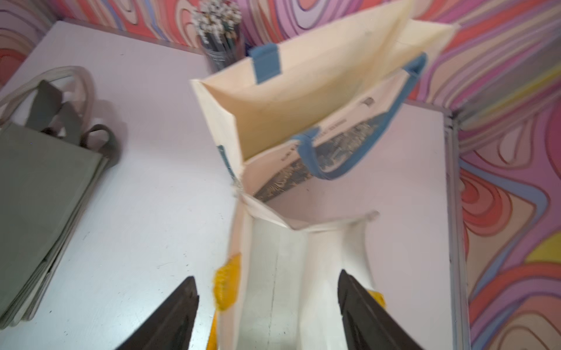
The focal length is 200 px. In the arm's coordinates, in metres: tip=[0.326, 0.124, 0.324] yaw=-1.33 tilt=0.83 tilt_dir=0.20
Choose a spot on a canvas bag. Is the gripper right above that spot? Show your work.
Canvas bag: pixel (291, 146)
Going straight down, the gripper lands at: (264, 263)
Error right in the picture ≈ 0.022 m
Error up in the picture ≈ 0.115 m
Picture right, in the arm's axes = (cos(yaw), sin(yaw)) = (cos(-1.33), sin(-1.33)) = (0.238, -0.971)
Picture up, in the arm's axes = (-sin(yaw), cos(yaw)) = (0.971, 0.238)
Move = error right × picture right + error up × picture up = 0.022 × (0.238, -0.971) + 0.115 × (0.971, 0.238) = (0.117, 0.006) m
Target = tip + move = (0.326, 0.124) + (0.117, 0.006) = (0.443, 0.130) m
Distance to move = √(0.117² + 0.006²) = 0.117 m
Lined up (within 0.02 m)? 0.117 ≥ 0.02, so no
